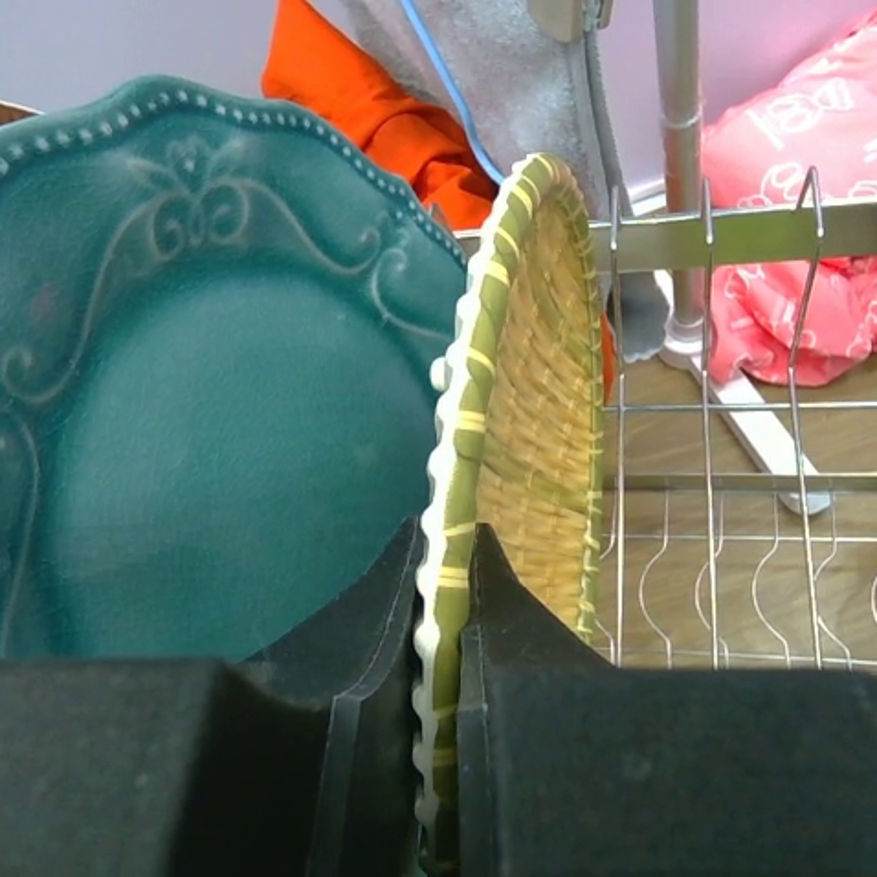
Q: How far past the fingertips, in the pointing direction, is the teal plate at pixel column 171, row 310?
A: 0.039 metres
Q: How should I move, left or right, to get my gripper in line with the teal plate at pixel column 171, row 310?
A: left
